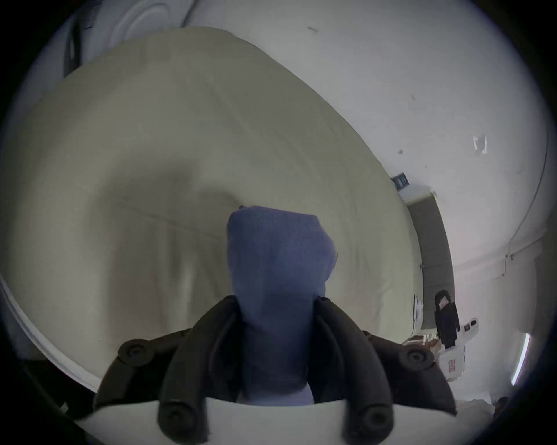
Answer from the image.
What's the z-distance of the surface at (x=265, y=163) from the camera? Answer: 0.254 m
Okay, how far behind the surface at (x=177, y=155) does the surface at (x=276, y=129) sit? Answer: 0.135 m
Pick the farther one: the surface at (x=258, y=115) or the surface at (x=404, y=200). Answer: The surface at (x=404, y=200)
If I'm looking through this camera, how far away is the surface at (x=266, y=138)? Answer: 0.275 m
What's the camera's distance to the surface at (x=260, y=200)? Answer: 0.224 m
